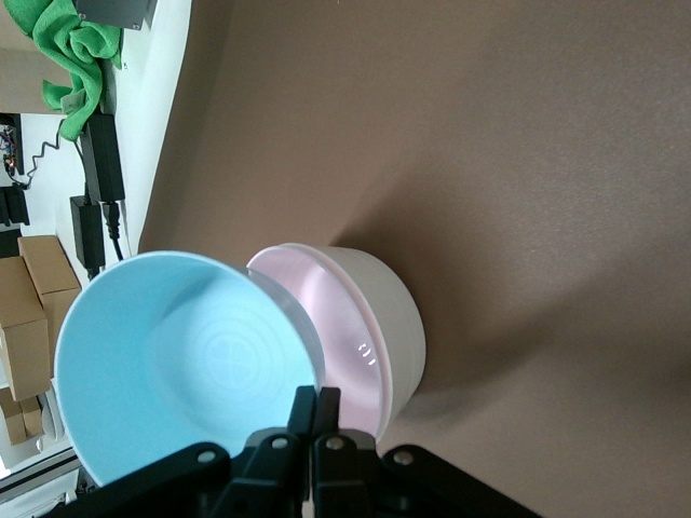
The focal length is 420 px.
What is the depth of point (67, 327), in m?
0.166
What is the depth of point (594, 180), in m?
0.157
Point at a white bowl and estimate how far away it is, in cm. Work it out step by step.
Pixel: (395, 313)
Edges: (306, 245), (405, 405)
Size in the image = √((405 − 306)² + (405 − 245)²) = 188 px
Physical size ≈ 9.5 cm
Depth = focal length × physical size ÷ size in the image = 420 × 9.5 ÷ 188 = 21.2 cm
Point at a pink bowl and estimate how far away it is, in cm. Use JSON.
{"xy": [342, 335], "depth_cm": 25.9}
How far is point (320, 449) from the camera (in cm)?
11.4
